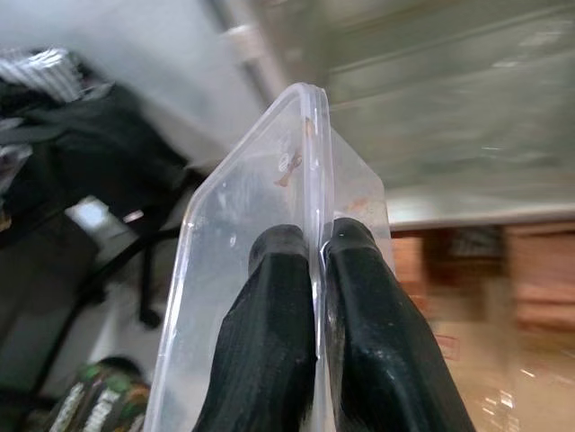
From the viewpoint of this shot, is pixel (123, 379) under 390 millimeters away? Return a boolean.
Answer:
false
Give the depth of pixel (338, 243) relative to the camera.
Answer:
83 millimeters
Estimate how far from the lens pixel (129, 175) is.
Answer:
830 millimeters
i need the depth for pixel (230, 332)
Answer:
63 millimeters
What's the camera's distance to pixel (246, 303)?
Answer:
66 millimeters
